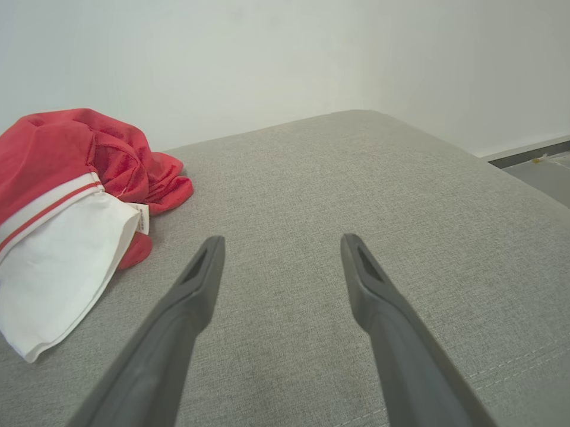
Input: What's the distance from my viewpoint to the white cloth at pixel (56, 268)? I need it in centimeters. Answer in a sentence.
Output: The distance between the lens and the white cloth at pixel (56, 268) is 22.9 cm.
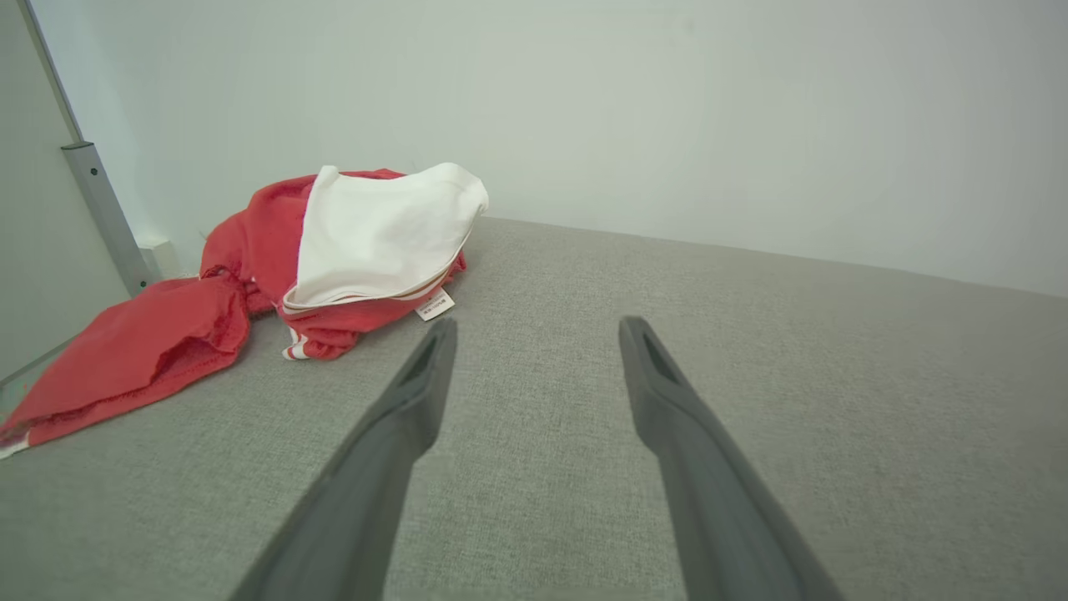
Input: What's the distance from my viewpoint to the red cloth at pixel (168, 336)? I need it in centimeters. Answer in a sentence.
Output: The distance between the lens and the red cloth at pixel (168, 336) is 25.2 cm.
